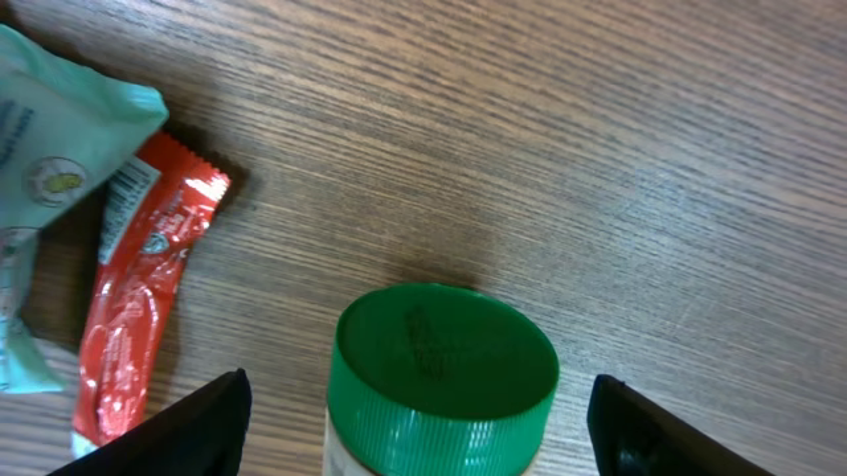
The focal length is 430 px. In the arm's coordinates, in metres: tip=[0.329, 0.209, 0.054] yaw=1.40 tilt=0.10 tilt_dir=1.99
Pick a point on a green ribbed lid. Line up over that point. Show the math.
Green ribbed lid: pixel (445, 370)
Where the gripper would land: (413, 349)
Gap right in the picture ≈ 0.008 m
Gap up in the picture ≈ -0.005 m
Picture right, in the arm's axes = (cos(yaw), sin(yaw)) = (cos(1.40), sin(1.40)) = (0.170, 0.985)
Picture up, in the arm's axes = (-sin(yaw), cos(yaw)) = (-0.985, 0.170)
Move = gap right × picture right + gap up × picture up = 0.008 × (0.170, 0.985) + (-0.005) × (-0.985, 0.170) = (0.006, 0.007) m
New position = tip + move = (0.329, 0.209) + (0.006, 0.007) = (0.335, 0.216) m
Length of the move = √(0.006² + 0.007²) = 0.009 m
Lined up before moving (within 0.02 m)? 0.009 < 0.02, so yes
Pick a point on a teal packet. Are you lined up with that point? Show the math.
Teal packet: pixel (81, 118)
Where the gripper would land: (413, 349)
Gap right in the picture ≈ -0.081 m
Gap up in the picture ≈ 0.056 m
Picture right, in the arm's axes = (cos(yaw), sin(yaw)) = (cos(1.40), sin(1.40)) = (0.170, 0.985)
Picture up, in the arm's axes = (-sin(yaw), cos(yaw)) = (-0.985, 0.170)
Move = gap right × picture right + gap up × picture up = -0.081 × (0.170, 0.985) + 0.056 × (-0.985, 0.170) = (-0.069, -0.070) m
New position = tip + move = (0.329, 0.209) + (-0.069, -0.070) = (0.260, 0.139) m
Length of the move = √((-0.069)² + (-0.070)²) = 0.098 m
Lined up (within 0.02 m)? 0.098 ≥ 0.02, so no
